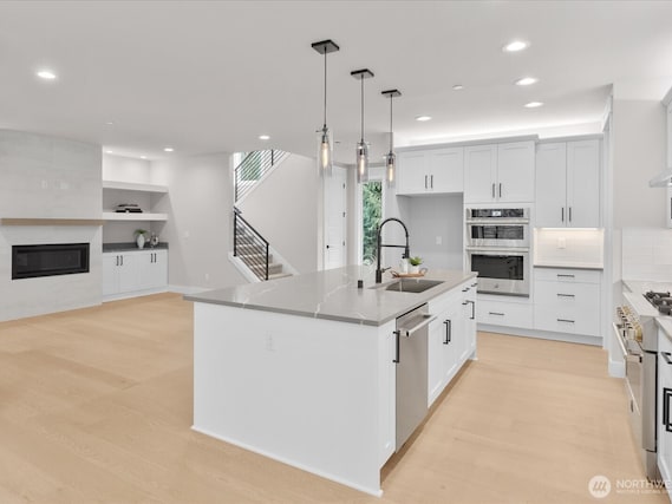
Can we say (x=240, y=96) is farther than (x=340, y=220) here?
No

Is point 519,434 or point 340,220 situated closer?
point 519,434

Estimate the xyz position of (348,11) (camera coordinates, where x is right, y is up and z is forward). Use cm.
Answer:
(8, 151, 278)

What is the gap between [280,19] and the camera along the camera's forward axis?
288 cm

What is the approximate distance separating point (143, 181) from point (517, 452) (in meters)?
8.60

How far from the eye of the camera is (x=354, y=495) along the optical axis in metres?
2.26

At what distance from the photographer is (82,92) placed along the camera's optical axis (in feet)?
14.5

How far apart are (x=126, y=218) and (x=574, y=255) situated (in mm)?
7274

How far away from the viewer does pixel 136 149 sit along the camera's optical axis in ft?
25.5

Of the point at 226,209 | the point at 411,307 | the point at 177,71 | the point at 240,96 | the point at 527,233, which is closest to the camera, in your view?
the point at 411,307

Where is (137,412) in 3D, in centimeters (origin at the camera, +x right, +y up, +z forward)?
(-146, -118, 319)

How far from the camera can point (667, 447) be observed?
2189mm

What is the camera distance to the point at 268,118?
5.55 meters

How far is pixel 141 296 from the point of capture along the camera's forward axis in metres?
8.33

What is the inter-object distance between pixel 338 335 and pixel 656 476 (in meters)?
1.89

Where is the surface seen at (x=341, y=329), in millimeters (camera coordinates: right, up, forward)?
(30, -413, 2342)

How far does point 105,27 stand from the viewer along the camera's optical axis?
2991 millimetres

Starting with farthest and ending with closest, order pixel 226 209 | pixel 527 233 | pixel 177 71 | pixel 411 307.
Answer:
pixel 226 209, pixel 527 233, pixel 177 71, pixel 411 307

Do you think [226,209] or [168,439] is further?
[226,209]

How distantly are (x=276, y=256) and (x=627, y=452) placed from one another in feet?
24.2

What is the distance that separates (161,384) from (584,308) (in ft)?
15.3

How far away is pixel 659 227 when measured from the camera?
3986 mm

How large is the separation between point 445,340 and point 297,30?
250 cm
